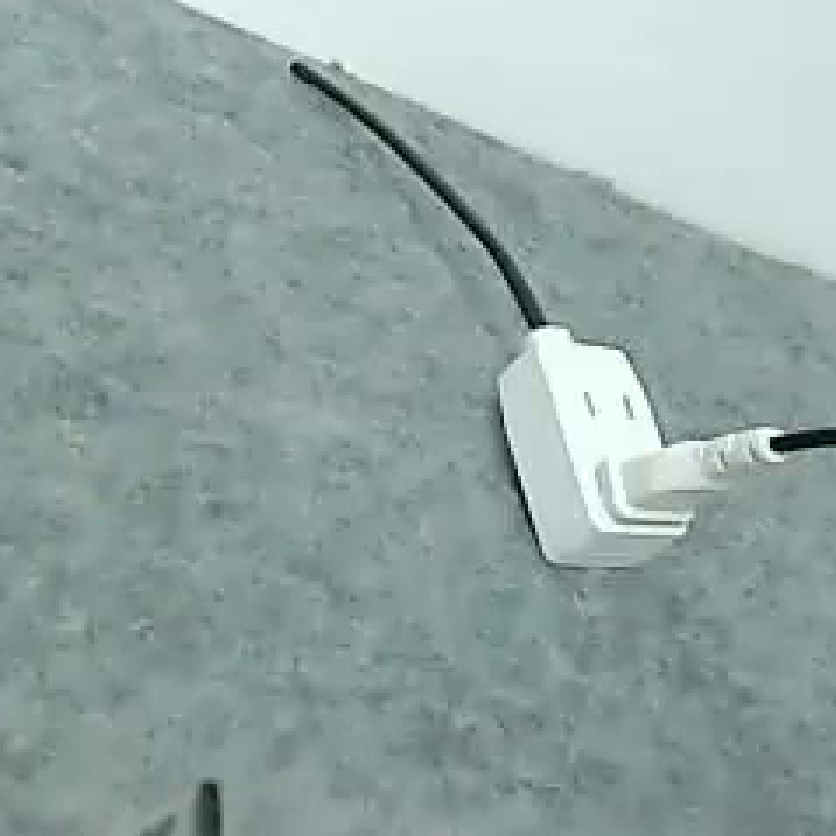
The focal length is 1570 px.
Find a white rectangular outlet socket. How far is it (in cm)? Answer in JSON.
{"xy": [575, 404], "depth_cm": 34.8}
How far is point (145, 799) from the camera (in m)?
0.253
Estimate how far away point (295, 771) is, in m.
0.273
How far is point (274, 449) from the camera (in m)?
0.328
